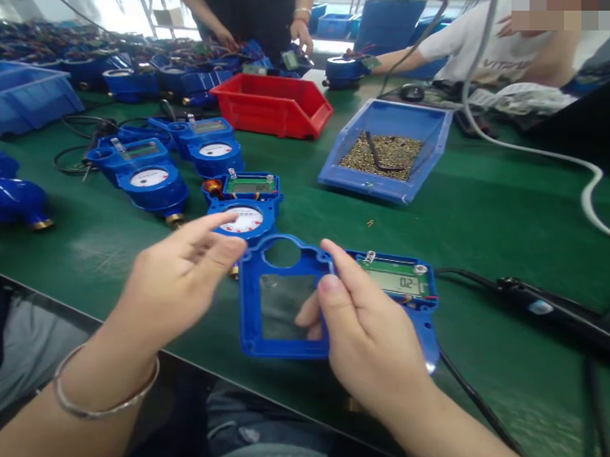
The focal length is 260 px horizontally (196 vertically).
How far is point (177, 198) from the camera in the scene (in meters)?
0.38

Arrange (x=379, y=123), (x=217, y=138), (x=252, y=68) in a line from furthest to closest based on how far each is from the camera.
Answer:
(x=252, y=68) → (x=379, y=123) → (x=217, y=138)

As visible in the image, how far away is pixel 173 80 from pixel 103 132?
1.038 ft

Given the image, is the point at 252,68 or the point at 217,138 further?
the point at 252,68

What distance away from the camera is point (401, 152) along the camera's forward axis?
1.792ft

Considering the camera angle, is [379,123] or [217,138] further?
[379,123]

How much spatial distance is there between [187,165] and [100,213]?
190 millimetres

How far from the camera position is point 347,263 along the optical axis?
19.2 cm

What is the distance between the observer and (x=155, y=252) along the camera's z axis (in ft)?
0.52

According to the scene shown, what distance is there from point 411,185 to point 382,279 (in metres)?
0.25

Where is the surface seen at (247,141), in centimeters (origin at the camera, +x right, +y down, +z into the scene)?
(-14.3, -28.6, 60.4)

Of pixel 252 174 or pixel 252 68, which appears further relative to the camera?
pixel 252 68

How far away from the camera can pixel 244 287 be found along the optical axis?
0.19 m

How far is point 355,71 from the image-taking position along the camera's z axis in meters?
0.81

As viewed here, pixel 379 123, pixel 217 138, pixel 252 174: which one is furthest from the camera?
pixel 379 123

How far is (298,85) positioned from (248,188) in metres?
0.47

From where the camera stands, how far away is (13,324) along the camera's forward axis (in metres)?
0.41

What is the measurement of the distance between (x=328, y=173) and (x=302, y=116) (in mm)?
208

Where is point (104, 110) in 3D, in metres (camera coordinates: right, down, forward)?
(-0.688, -0.538, 0.757)

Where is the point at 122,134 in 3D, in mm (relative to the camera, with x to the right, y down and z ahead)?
(-386, -265, 479)

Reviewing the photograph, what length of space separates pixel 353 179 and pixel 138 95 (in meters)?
0.76

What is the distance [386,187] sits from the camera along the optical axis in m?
0.45

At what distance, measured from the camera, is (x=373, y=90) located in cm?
92.9
